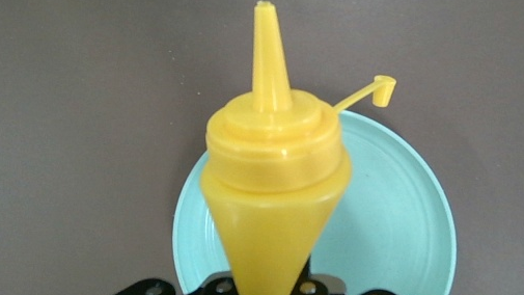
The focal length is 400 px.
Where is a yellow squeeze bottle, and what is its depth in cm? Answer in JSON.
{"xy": [275, 176], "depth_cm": 9.0}
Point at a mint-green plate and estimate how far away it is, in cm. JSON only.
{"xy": [388, 238], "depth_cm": 29.5}
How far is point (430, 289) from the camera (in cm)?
28.2
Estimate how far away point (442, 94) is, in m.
0.293
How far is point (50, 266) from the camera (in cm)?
32.8
